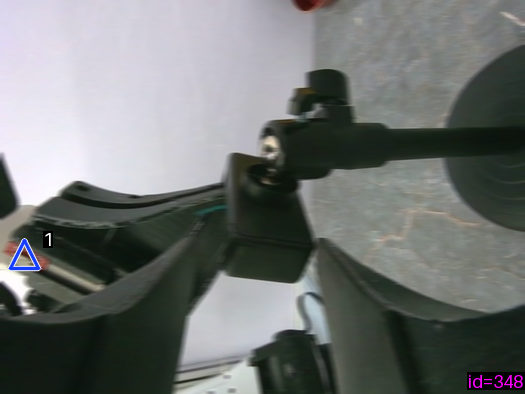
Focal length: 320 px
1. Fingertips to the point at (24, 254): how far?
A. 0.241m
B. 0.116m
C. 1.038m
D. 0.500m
B
